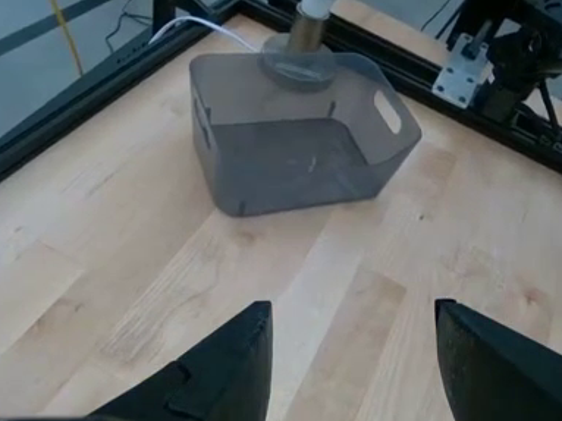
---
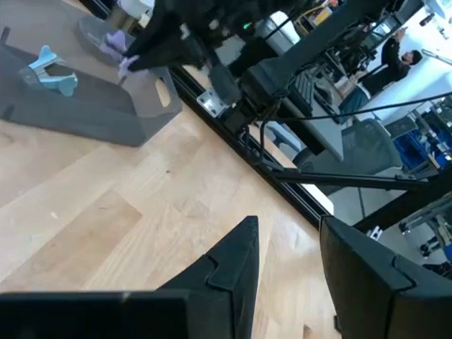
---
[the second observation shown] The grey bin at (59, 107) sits 30.6 cm from the gripper's fingertips.
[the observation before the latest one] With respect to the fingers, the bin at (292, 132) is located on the left.
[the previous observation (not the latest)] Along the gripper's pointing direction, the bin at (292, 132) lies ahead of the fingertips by 43.2 cm.
